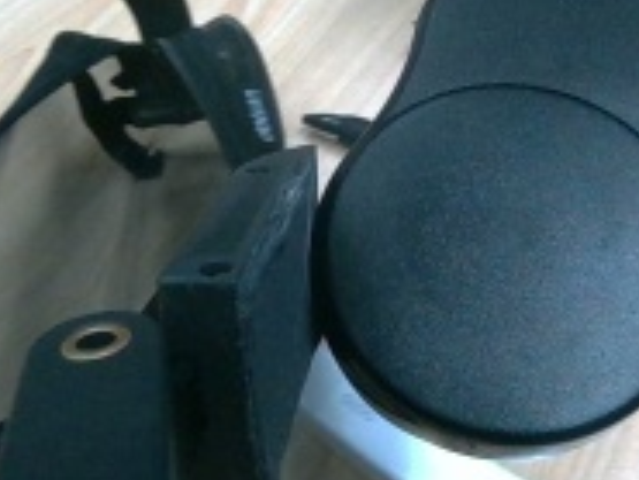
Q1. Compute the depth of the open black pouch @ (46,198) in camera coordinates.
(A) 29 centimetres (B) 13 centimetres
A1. A

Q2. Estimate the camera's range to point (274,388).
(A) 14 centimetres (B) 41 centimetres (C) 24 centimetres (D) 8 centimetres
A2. D

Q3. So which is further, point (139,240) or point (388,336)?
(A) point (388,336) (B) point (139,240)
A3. B

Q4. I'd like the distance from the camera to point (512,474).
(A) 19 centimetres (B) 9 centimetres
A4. A

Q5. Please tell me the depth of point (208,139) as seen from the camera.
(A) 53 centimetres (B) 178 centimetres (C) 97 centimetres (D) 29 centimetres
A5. D

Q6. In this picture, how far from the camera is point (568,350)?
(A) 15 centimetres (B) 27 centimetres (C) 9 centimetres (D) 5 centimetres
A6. C

